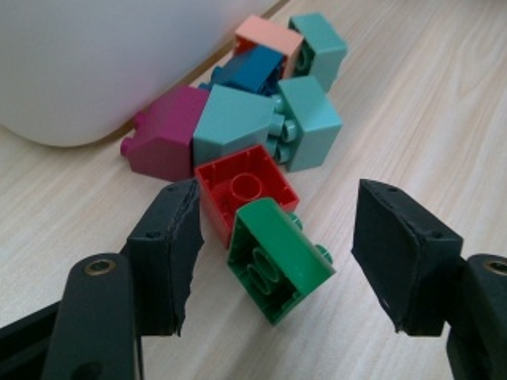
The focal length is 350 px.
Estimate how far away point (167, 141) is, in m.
0.135
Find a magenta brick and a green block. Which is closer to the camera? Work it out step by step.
Magenta brick: pixel (156, 151), depth: about 14.2 cm
Green block: pixel (281, 265), depth: about 10.1 cm
Comparison: 10.1 < 14.2
Closer to the camera: green block
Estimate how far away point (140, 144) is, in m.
0.142
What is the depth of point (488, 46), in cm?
24.9
